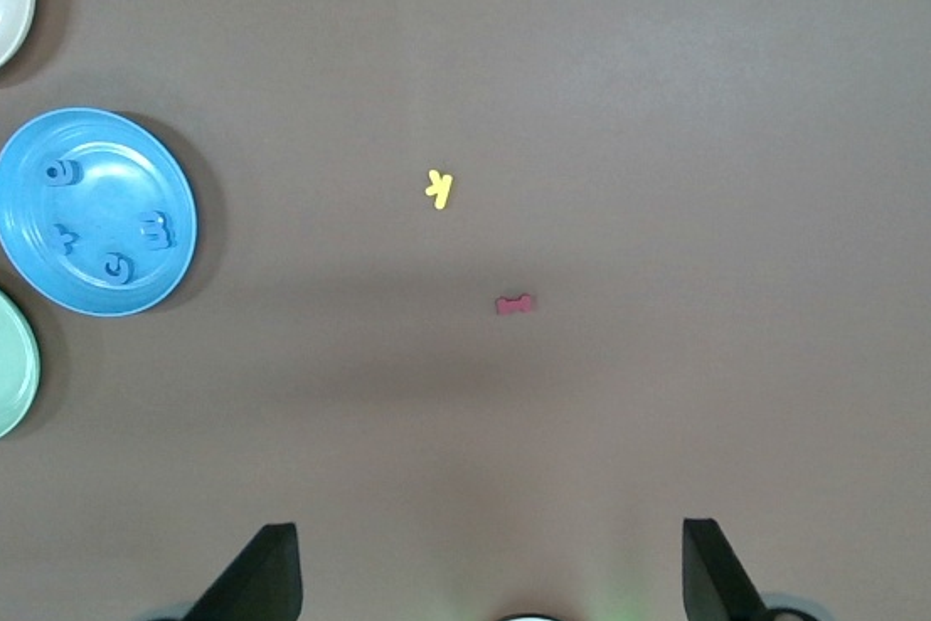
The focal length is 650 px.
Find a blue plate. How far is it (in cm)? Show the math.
Pixel: (98, 207)
Endpoints: (95, 108), (95, 315)
Apparent size = 315 − 108 = 207 px
Physical size ≈ 19.9 cm
Depth = focal length × physical size / apparent size = 650 × 19.9 / 207 = 62.5 cm
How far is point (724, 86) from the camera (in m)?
0.588
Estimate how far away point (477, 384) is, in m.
0.662
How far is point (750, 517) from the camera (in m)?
0.683
